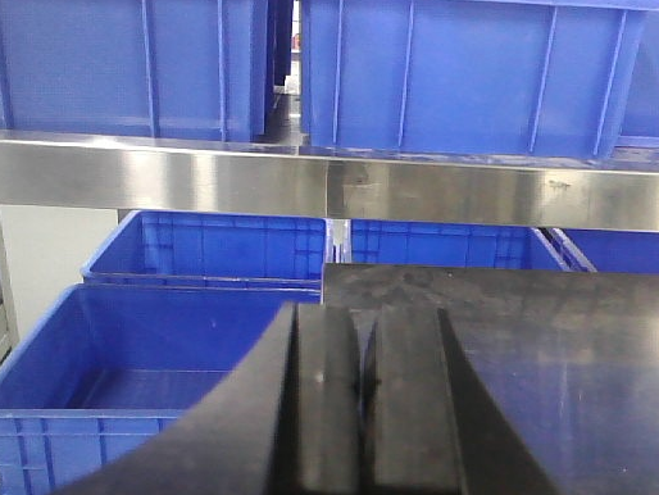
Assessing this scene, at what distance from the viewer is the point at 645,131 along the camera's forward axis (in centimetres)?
71.2

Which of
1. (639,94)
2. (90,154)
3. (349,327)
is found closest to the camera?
(349,327)

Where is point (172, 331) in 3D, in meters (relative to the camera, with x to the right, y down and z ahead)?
(-0.302, 0.161, 1.240)

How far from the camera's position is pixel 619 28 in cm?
57.5

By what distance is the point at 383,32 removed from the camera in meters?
0.576

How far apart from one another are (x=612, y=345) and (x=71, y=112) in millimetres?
511

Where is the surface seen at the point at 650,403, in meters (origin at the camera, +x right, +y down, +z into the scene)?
(0.231, 0.112, 0.459)

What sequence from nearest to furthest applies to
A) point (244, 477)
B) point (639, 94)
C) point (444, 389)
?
point (244, 477)
point (444, 389)
point (639, 94)

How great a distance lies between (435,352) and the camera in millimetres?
102

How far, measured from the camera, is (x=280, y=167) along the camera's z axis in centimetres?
55.4

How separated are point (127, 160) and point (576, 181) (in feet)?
1.360

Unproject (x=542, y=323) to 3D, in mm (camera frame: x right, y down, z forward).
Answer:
(189, 67, 561)

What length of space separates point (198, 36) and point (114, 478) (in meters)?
0.543

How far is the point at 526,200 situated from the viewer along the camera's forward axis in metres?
0.566

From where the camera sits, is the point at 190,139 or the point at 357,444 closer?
the point at 357,444

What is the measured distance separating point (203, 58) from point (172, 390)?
2.640ft

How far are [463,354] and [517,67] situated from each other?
0.528 meters

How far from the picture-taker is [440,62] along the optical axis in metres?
0.569

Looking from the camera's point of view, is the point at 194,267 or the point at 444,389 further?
the point at 194,267

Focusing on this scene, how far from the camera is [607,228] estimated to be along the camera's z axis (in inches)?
23.13

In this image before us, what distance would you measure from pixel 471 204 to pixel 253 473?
0.523 meters

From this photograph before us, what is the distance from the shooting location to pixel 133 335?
4.089 feet

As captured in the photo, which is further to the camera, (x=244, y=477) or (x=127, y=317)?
(x=127, y=317)
